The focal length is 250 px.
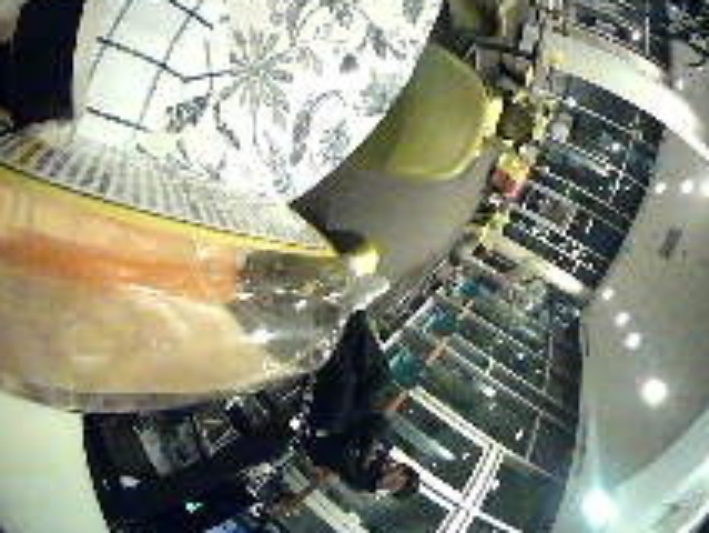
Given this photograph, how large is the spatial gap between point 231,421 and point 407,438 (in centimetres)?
293.1

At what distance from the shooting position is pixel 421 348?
4352 millimetres

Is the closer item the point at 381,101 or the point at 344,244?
the point at 381,101

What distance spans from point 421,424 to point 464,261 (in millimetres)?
3211

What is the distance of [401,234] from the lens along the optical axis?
2877 mm

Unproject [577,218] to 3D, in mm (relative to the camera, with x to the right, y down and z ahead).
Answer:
(4806, -892, 4185)

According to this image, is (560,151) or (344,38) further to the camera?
(560,151)

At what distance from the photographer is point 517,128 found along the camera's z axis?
2298 mm

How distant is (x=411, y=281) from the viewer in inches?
164.84

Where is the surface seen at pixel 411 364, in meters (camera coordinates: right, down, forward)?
(0.670, 1.175, 2.877)

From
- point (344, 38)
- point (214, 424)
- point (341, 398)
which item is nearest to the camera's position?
point (344, 38)

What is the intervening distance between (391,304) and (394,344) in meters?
0.854

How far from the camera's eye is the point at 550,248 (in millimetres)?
4499

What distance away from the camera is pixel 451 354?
4187mm

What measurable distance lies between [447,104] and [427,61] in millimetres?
159

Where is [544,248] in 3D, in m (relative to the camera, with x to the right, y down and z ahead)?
(4.072, -0.294, 4.589)

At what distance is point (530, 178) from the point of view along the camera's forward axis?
4.770 metres

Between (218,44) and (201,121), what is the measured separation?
8.2cm

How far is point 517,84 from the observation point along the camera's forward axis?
2.404 meters

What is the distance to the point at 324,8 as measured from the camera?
0.214 m

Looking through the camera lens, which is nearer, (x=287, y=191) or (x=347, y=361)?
(x=287, y=191)

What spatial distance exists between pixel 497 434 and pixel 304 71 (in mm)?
5048

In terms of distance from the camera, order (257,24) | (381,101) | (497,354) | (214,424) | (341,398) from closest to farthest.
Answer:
1. (257,24)
2. (381,101)
3. (341,398)
4. (214,424)
5. (497,354)
